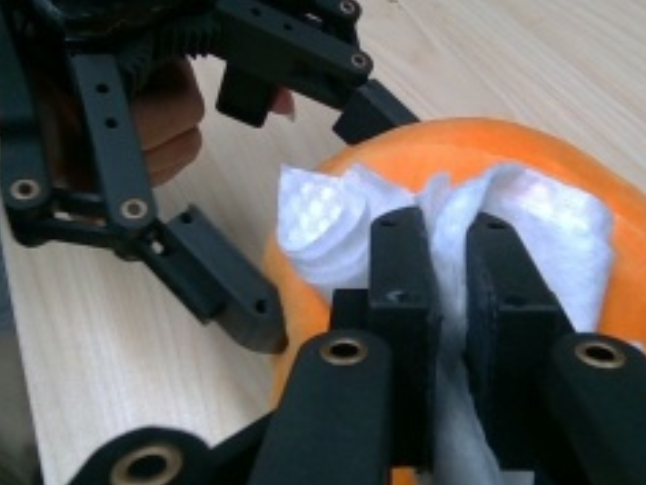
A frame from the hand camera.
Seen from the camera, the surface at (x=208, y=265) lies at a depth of 14.0 centimeters.
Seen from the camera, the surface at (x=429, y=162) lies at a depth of 13.1 centimeters.
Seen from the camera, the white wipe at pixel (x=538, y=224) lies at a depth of 10.8 centimeters.
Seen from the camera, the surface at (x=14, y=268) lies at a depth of 28.0 centimeters.
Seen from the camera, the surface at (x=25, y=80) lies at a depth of 14.6 centimeters.
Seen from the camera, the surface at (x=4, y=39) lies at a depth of 14.6 centimeters.
